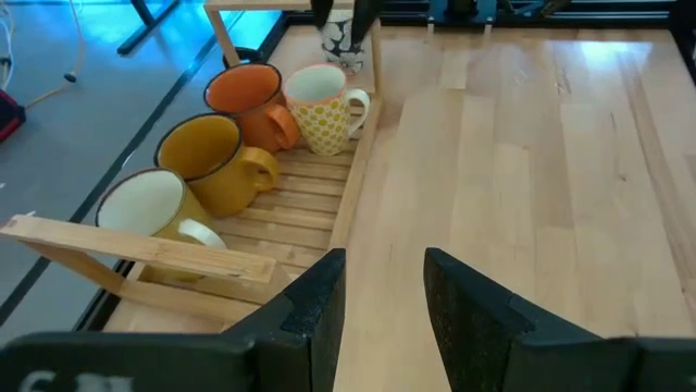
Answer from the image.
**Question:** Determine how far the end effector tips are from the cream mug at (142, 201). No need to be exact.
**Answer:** Roughly 35 cm

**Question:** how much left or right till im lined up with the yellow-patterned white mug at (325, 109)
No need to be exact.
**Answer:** Left by 4 cm

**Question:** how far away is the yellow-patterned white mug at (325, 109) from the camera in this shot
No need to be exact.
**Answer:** Roughly 45 cm

